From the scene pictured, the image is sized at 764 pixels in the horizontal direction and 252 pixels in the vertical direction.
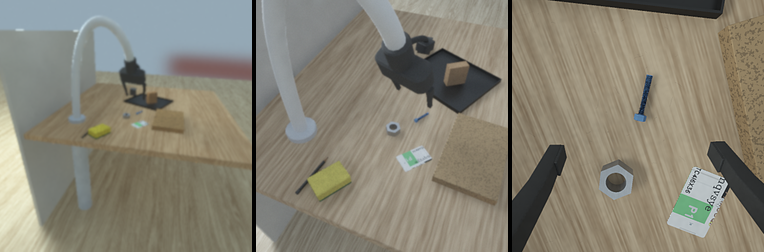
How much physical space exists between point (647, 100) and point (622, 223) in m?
0.166

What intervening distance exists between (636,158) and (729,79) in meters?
0.143

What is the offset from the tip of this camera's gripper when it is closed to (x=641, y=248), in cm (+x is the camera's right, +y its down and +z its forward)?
(0.6, 15.0, 13.0)

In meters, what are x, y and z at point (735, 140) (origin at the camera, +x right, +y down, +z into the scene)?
(0.119, 0.018, 0.246)

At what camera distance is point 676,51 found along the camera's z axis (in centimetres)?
22.7

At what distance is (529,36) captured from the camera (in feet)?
0.703

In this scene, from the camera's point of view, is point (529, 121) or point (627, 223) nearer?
point (529, 121)

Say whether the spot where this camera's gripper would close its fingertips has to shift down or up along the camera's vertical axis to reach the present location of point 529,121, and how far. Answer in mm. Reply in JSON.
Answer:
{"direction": "up", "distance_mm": 22}

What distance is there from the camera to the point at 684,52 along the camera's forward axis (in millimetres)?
227

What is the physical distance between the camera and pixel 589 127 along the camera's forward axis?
23.4 cm

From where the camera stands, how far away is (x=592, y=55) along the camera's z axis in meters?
0.222

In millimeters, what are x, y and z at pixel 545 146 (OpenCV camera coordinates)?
(-118, 26, 234)

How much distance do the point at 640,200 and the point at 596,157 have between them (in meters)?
0.080

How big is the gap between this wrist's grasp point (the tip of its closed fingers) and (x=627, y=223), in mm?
169

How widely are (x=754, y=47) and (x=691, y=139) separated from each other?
0.383ft

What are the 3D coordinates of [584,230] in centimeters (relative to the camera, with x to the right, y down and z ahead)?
(-7.3, 14.1, 25.3)

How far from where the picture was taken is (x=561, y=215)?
0.814 ft

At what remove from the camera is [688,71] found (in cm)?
23.1

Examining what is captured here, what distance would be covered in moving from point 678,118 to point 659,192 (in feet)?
0.322

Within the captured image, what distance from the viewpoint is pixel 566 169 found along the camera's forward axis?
0.786 ft

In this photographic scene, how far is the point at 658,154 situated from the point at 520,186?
0.185 meters

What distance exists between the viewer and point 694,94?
23.5 cm
